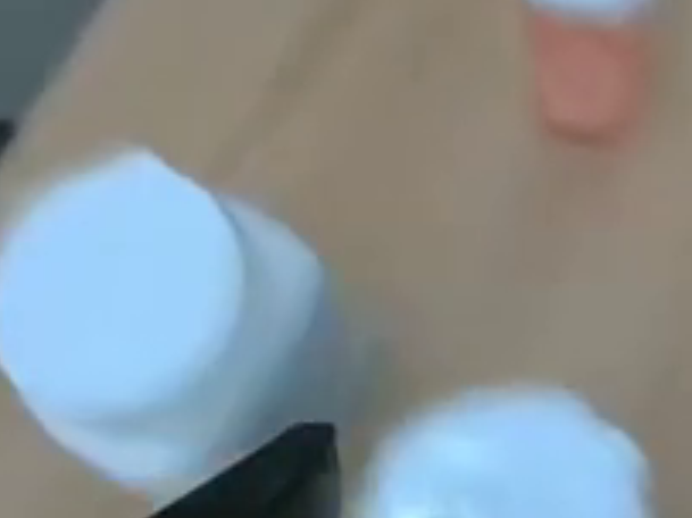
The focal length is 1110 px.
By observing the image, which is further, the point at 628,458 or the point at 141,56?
the point at 141,56

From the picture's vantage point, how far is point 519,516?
0.140 metres

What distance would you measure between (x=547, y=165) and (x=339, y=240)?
49mm

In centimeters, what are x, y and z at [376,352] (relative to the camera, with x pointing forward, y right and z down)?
(23.6, 0.7, 2.0)

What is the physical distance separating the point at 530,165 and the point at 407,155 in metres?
0.028

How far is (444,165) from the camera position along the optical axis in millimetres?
247

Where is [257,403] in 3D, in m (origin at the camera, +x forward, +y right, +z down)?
(0.181, -0.014, 0.023)

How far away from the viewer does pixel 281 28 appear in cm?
26.6

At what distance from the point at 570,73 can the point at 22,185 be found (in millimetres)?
130

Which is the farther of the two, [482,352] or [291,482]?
[482,352]

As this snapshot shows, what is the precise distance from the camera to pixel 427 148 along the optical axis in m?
0.249

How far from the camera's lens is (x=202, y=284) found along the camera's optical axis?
0.159 m

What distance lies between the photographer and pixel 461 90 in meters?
0.252

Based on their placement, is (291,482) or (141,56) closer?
(291,482)

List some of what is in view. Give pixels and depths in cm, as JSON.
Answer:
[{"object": "white cap", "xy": [124, 315], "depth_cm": 16.0}]

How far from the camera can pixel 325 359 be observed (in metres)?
0.204

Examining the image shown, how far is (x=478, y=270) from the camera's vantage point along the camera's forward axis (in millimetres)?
238

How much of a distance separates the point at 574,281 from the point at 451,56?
6.1 centimetres
